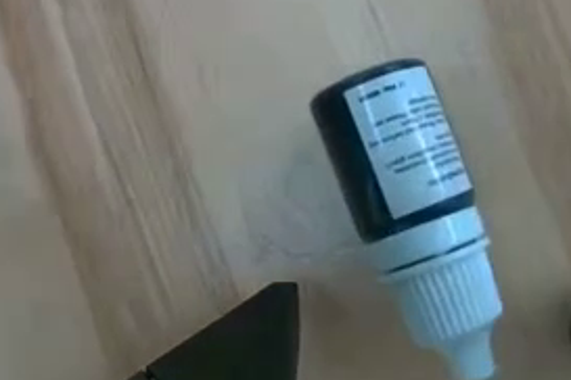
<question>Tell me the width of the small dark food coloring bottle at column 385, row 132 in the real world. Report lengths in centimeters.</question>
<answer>Around 1.6 centimeters across.</answer>
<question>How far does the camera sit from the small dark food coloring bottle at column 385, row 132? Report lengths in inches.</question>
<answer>The camera is 3.8 inches from the small dark food coloring bottle at column 385, row 132.</answer>
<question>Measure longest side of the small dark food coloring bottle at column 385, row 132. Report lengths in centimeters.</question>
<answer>Around 4.8 centimeters, longest side.</answer>
